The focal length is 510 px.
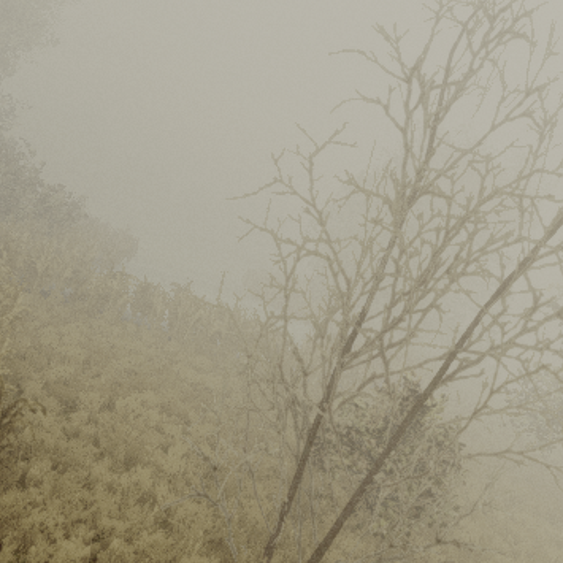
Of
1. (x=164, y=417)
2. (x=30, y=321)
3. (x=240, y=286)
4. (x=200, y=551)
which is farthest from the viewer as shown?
(x=240, y=286)

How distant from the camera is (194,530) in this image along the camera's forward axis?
27.2ft

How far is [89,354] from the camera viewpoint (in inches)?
551

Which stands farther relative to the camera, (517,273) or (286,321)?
(286,321)

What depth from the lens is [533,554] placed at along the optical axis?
1352 centimetres

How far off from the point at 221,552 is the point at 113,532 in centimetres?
170

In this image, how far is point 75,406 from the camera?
11.6 m

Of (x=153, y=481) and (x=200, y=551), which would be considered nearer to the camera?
(x=200, y=551)

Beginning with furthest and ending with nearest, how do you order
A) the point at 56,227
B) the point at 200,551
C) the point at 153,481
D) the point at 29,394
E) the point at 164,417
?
the point at 56,227 > the point at 164,417 > the point at 29,394 > the point at 153,481 > the point at 200,551

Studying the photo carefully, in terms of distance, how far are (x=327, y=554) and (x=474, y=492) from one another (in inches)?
294

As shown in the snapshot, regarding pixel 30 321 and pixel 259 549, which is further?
pixel 30 321

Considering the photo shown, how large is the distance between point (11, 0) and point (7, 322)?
25.4 meters

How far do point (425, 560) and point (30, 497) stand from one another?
768cm

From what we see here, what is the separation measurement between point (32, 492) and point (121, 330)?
29.9ft

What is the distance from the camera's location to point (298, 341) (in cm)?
3042

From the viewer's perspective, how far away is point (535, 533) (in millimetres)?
14065

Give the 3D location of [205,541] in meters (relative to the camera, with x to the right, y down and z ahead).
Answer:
(-1.21, 3.92, 8.51)

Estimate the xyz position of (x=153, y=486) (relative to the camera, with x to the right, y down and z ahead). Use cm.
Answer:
(-238, 362, 983)

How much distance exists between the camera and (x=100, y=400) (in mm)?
11151

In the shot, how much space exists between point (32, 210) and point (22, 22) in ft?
41.9

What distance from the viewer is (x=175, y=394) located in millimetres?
13123
